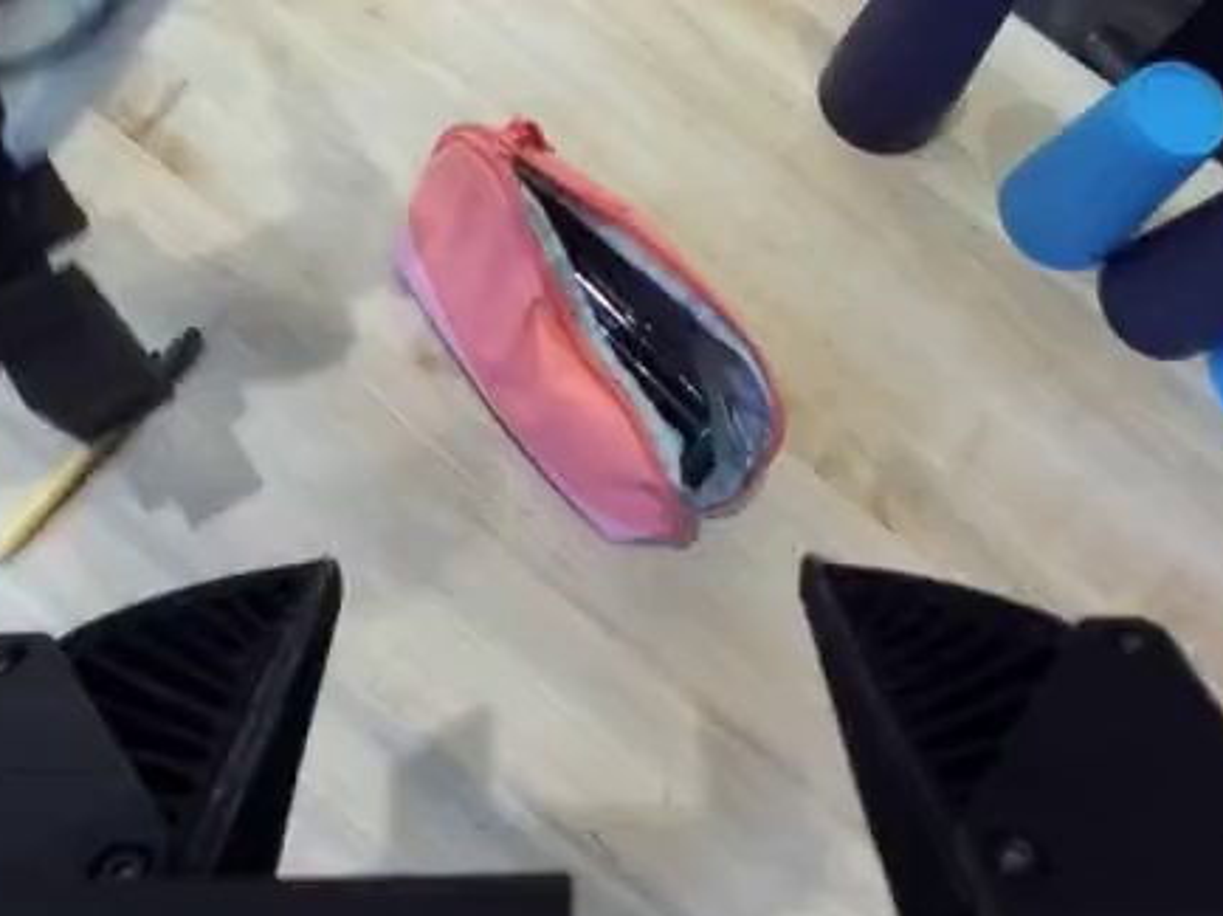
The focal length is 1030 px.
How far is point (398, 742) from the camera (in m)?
0.496
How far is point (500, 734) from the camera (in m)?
0.501
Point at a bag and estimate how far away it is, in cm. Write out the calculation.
Position in the image: (587, 353)
Edges: (429, 161), (736, 506)
Size in the image = sqrt((736 - 429)^2 + (506 - 161)^2) = 462 px
Real size ≈ 22.5 cm
Distance = focal length * real size / size in the image = 1030 * 22.5 / 462 = 50.2 cm
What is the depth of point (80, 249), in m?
0.536
